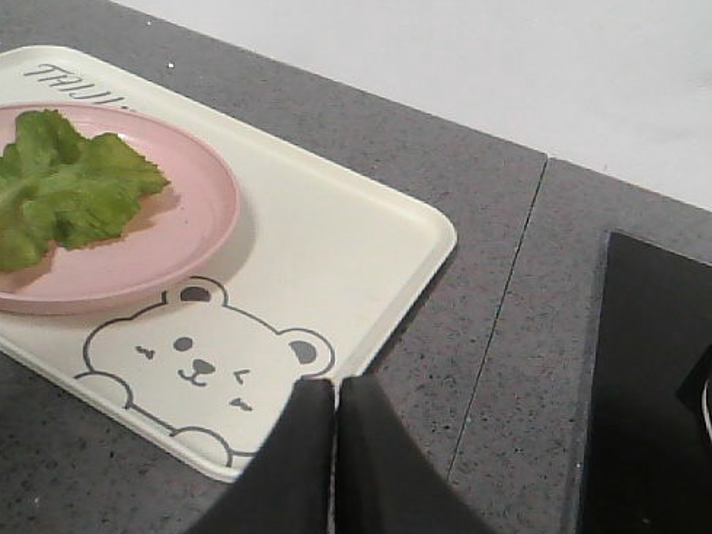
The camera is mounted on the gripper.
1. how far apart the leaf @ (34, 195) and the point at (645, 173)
About 0.500m.
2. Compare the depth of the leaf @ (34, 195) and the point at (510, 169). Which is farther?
The point at (510, 169).
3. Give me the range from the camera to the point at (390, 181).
About 0.563m.
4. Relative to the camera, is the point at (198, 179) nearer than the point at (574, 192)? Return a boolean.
True
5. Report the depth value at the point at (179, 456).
About 0.320m.
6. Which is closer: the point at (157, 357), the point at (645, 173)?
The point at (157, 357).
